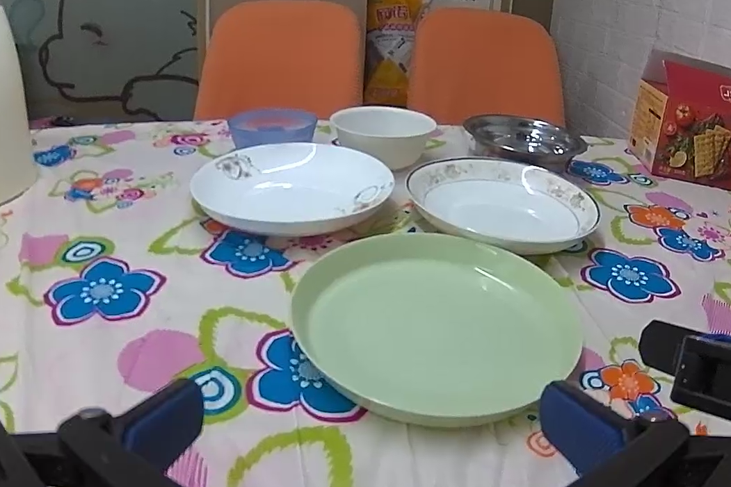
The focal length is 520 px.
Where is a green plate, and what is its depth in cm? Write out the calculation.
Position in the image: (432, 331)
Edge pixels: (292, 325), (580, 335)
Size in the image = sqrt((580 - 292)**2 + (335 - 325)**2) = 288 px
Real size ~ 17.7 cm
Distance from the camera = focal length * real size / size in the image = 520 * 17.7 / 288 = 32.0 cm
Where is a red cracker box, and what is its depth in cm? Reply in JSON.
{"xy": [707, 124], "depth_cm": 56.5}
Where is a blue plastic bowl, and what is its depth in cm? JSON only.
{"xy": [247, 133], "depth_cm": 52.0}
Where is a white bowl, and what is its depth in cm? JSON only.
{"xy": [397, 146], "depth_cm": 51.8}
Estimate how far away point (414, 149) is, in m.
0.531
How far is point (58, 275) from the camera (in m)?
0.347
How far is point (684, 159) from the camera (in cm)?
59.5
